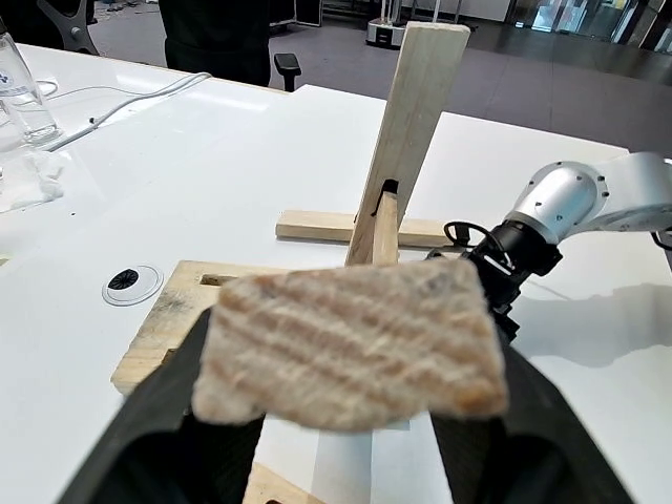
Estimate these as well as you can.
Is the surface at column 204, row 108 less than 270 millimetres from the camera? Answer yes or no.
no

Is the surface at column 355, row 170 less than 400 millimetres from the camera? Answer yes or no.
no

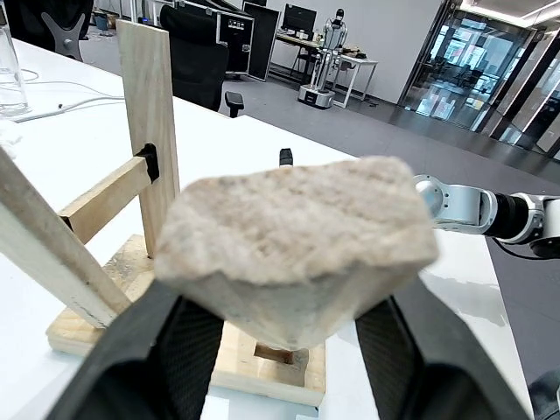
Is the surface at column 157, row 208 less than 100 millimetres from the camera? Answer yes or no.
no

Is the surface at column 318, row 325 less than 54 millimetres from the camera? Answer yes or no.
no

